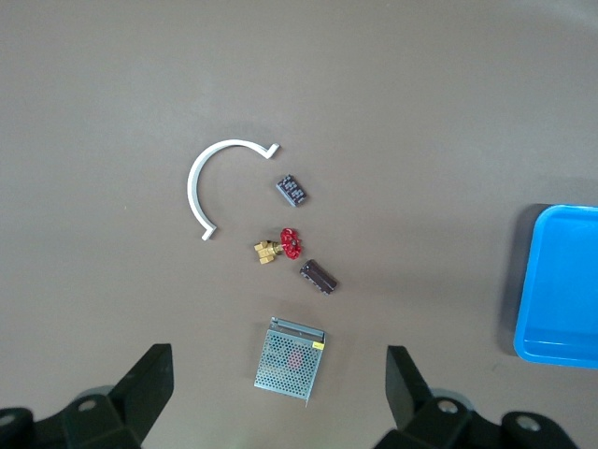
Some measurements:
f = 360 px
How far away along the pointing direction is the red valve at 290,238 from the gripper fingertips?
41.9 cm along the approach axis.

For the gripper to line up with the red valve at 290,238, what vertical move in the gripper's own frame is needed?
Shift 0.9 cm up to line up.

